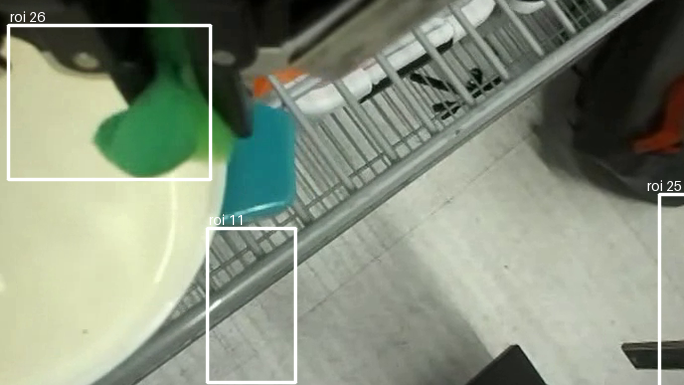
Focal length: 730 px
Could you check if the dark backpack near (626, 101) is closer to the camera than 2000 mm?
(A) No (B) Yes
B
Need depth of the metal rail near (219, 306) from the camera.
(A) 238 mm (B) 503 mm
A
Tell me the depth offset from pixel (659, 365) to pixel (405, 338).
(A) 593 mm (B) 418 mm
A
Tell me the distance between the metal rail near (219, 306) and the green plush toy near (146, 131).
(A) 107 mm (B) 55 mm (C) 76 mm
A
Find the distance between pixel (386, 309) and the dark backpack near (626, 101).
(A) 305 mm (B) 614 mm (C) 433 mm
C
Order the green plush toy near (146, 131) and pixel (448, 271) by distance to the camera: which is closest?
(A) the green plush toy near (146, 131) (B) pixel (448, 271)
A
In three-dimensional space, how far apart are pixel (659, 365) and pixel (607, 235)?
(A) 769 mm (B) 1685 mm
A
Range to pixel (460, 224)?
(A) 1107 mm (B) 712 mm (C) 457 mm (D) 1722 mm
A
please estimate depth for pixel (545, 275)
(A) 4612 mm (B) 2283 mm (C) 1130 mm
C
